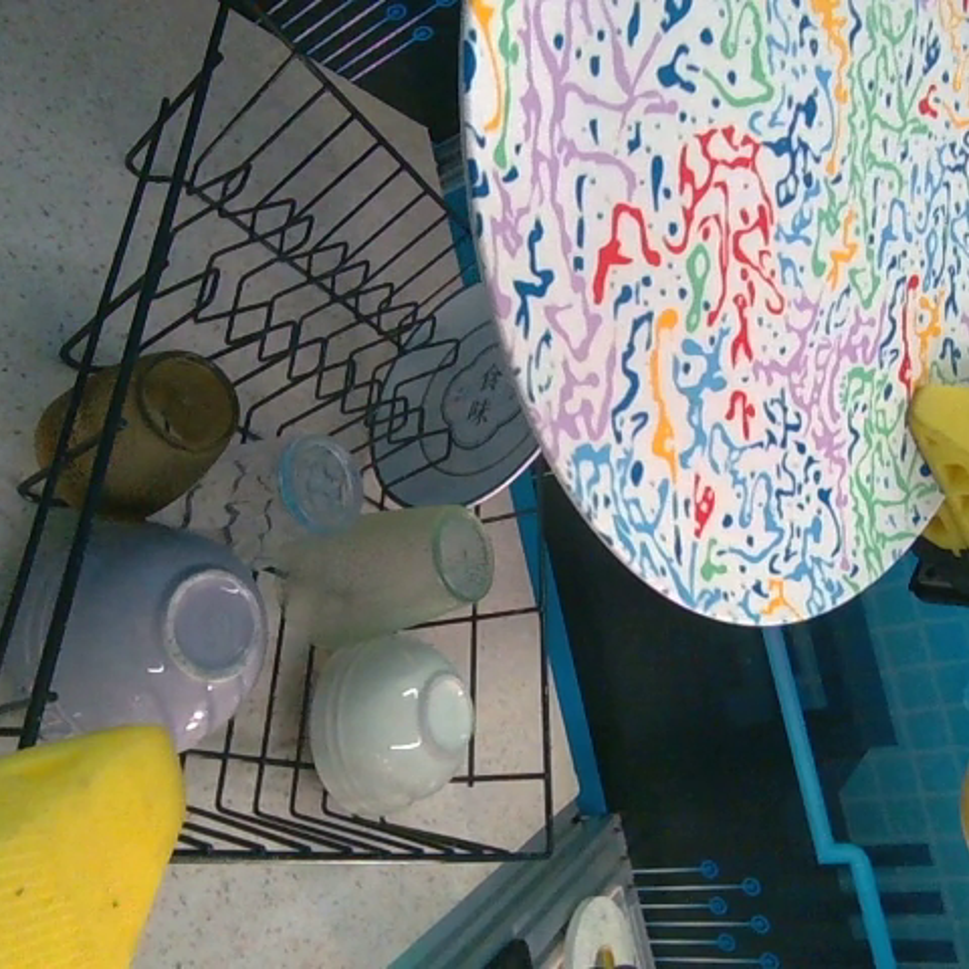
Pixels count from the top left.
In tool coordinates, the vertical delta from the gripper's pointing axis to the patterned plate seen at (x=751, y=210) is 4cm up.
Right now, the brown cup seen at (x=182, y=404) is 32cm from the gripper tips.
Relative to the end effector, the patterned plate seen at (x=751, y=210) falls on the right.
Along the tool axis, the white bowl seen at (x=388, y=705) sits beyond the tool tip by 28cm.
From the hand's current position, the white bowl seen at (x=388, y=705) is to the left.
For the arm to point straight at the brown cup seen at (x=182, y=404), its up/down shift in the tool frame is 6cm down.
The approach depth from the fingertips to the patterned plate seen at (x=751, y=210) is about 15cm.
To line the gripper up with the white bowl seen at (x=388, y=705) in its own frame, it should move 11cm left and 25cm down.
